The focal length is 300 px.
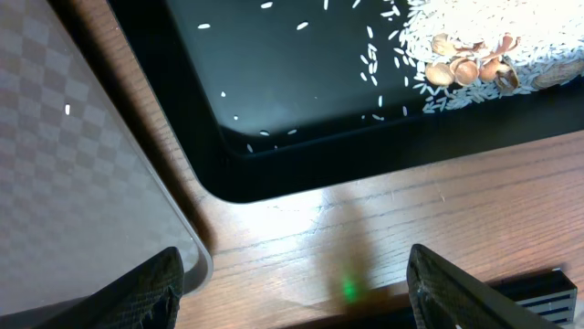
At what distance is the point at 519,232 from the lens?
0.257 m

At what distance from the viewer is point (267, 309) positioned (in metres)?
0.307

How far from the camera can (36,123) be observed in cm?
19.4

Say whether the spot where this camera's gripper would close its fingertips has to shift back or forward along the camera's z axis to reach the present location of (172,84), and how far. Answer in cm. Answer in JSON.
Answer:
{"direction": "forward", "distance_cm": 6.3}

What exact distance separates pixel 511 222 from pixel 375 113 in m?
0.167

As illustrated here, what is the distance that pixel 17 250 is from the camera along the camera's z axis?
0.253 meters

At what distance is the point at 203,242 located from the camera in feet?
0.768

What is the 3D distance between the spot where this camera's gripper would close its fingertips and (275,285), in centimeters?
21.1

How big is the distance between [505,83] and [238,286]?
270mm

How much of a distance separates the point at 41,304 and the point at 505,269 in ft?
1.498

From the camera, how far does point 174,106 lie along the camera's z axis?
0.157 meters

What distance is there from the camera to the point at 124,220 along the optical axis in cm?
23.8

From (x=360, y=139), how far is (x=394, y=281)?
170 mm

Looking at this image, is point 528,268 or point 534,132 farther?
point 528,268

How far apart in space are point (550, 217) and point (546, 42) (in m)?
0.159

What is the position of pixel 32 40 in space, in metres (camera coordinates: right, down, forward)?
(-0.147, -0.070, 0.168)

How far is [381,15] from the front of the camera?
0.163 metres

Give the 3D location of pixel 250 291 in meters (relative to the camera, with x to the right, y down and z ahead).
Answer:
(-0.038, 0.127, 0.292)

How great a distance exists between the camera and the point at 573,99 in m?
0.175

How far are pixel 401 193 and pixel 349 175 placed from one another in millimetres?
83

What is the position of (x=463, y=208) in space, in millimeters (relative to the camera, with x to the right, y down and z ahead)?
(142, 37, 241)

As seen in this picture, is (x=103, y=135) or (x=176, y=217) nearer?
(x=103, y=135)

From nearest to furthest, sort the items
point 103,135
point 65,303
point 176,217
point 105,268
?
point 103,135 → point 176,217 → point 105,268 → point 65,303

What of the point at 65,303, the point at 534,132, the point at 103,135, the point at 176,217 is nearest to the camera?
the point at 534,132

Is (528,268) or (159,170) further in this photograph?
(528,268)

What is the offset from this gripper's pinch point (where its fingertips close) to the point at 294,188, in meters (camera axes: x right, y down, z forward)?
(0.003, -0.020, 0.080)

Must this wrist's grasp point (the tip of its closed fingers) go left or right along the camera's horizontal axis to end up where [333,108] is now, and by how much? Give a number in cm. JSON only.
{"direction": "right", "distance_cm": 2.9}
